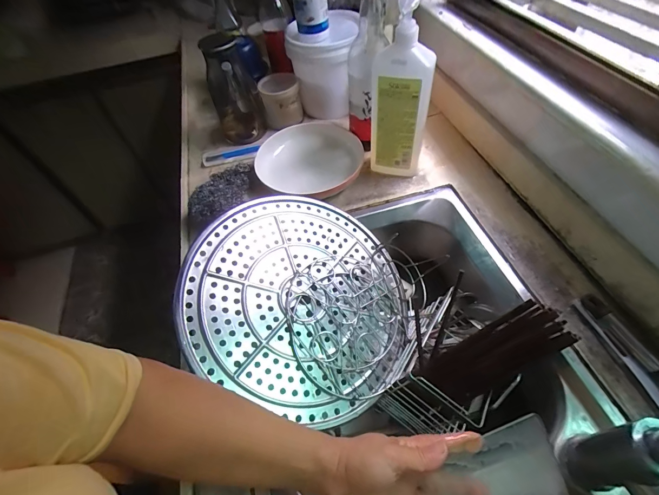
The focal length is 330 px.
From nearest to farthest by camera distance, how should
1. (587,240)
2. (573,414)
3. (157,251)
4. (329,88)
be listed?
(573,414), (587,240), (329,88), (157,251)

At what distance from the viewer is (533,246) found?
49.1 cm

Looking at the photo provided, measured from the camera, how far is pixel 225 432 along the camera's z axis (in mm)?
297

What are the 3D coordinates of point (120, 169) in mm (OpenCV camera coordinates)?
(-959, -359, 1522)

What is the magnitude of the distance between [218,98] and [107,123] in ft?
2.38

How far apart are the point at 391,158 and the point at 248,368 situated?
16.13 inches

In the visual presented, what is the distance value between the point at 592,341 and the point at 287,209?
44.2 cm

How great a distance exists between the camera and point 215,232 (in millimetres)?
466

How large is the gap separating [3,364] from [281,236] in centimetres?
34.2

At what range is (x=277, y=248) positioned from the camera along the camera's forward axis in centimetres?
49.5

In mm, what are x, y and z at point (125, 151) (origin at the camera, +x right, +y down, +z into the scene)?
(-892, -417, 1448)

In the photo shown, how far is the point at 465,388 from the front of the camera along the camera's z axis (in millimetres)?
395

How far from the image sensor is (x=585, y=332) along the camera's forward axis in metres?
0.41

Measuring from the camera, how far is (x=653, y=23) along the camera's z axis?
821mm

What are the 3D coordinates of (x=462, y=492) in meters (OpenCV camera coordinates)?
(0.131, 0.241, 0.327)

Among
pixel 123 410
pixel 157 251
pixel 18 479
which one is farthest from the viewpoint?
pixel 157 251

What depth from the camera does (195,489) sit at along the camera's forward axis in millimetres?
345

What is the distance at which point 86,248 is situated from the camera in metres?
1.55

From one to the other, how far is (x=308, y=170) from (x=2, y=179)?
5.164ft

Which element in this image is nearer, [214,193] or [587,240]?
[587,240]

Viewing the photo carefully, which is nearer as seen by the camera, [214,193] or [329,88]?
[214,193]

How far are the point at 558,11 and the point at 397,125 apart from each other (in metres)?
0.62

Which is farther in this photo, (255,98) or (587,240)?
(255,98)
